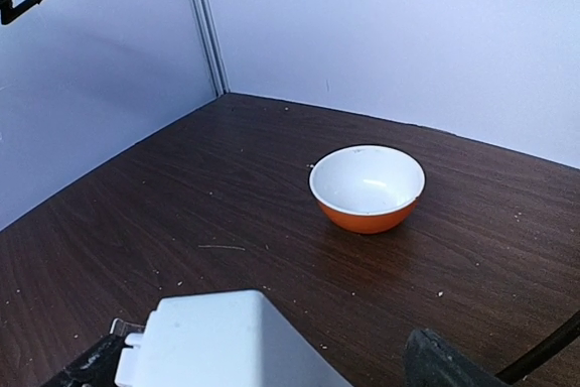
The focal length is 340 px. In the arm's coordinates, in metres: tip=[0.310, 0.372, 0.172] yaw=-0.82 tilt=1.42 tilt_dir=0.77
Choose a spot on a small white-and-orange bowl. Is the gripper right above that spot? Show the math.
Small white-and-orange bowl: pixel (366, 187)
Going straight down, the gripper lands at: (267, 357)
Offset right in the picture ≈ 0.091 m
Offset up in the picture ≈ 0.257 m
Picture right, in the arm's axes = (cos(yaw), sin(yaw)) = (cos(-0.82), sin(-0.82)) = (0.682, -0.731)
Picture up, in the arm's axes = (-sin(yaw), cos(yaw)) = (0.731, 0.682)
Move = offset right · picture right + offset up · picture up = 0.091 · (0.682, -0.731) + 0.257 · (0.731, 0.682) = (0.250, 0.109) m
New position = tip + move = (0.310, 0.372) + (0.250, 0.109) = (0.560, 0.481) m
Length of the move = √(0.250² + 0.109²) = 0.273 m
Lined up (within 0.02 m)? 0.273 ≥ 0.02, so no
